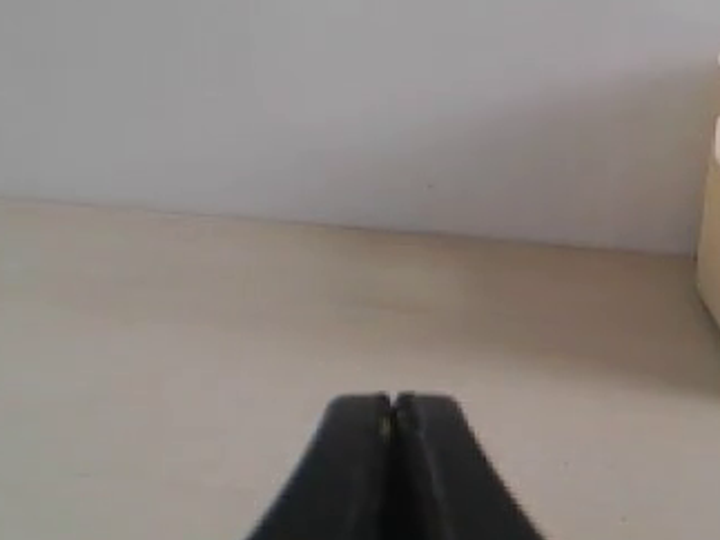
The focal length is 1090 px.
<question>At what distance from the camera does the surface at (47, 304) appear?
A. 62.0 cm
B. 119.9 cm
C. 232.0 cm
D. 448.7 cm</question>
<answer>A. 62.0 cm</answer>
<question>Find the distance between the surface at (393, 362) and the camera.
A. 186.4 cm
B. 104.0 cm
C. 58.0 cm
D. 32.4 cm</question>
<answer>C. 58.0 cm</answer>
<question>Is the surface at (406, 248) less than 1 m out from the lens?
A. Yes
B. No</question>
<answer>A. Yes</answer>
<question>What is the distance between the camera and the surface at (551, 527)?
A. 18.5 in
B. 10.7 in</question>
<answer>A. 18.5 in</answer>
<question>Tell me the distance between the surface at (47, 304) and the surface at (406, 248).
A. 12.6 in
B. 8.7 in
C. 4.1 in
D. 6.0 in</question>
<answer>B. 8.7 in</answer>
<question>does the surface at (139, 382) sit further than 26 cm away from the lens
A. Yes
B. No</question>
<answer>A. Yes</answer>
